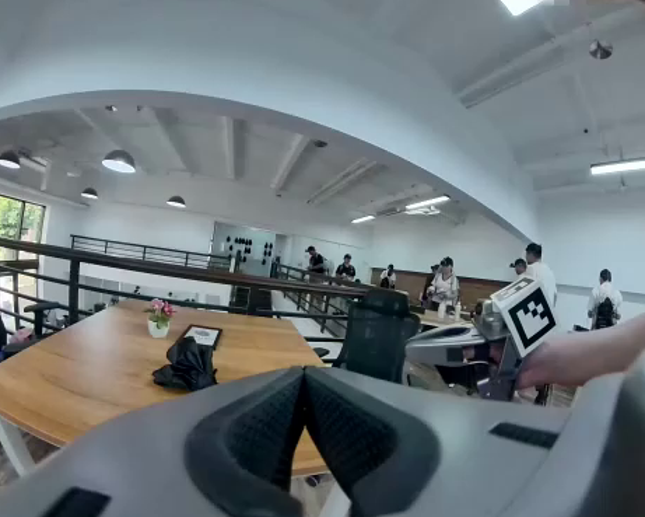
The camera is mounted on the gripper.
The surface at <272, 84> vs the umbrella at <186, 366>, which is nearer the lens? The umbrella at <186, 366>.
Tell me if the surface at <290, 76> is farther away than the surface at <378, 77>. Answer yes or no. No.
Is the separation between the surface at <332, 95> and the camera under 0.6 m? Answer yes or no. No.
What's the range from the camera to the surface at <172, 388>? About 0.40 m.
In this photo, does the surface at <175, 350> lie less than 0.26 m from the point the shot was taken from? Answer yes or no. No.
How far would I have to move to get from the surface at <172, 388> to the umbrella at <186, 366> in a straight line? About 0.09 m.
